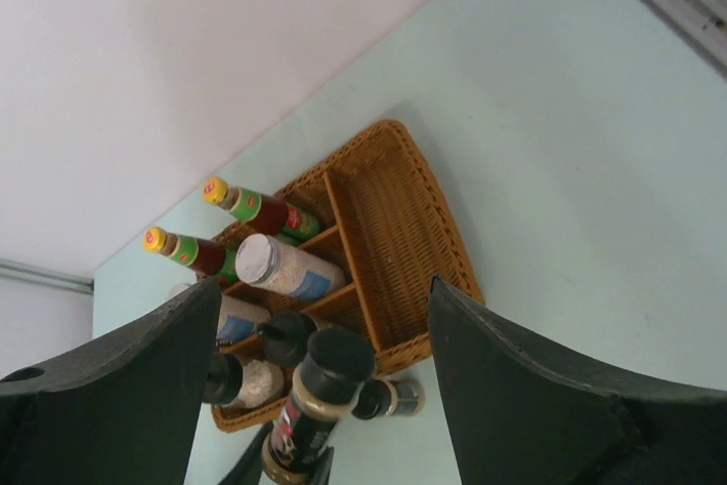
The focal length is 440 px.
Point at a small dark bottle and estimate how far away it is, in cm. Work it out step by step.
Pixel: (390, 398)
Edges: (386, 380), (389, 415)
Size in pixels = √((389 − 386)² + (415 − 380)²) = 35 px
True size ≈ 3.4 cm
Distance = focal length × true size ÷ size in pixels = 440 × 3.4 ÷ 35 = 42.7 cm
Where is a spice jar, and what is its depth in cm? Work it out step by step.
Pixel: (275, 267)
Edges: (280, 292), (298, 249)
Size in pixels = √((298 − 280)² + (292 − 249)²) = 47 px
True size ≈ 5.5 cm
Distance = focal length × true size ÷ size in pixels = 440 × 5.5 ÷ 47 = 51.5 cm
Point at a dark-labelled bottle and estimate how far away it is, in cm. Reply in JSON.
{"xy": [279, 218], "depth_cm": 57.0}
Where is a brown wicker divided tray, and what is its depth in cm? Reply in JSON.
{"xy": [390, 238], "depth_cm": 57.3}
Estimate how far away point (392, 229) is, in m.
0.576
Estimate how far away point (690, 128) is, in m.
0.418
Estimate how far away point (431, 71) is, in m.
0.624
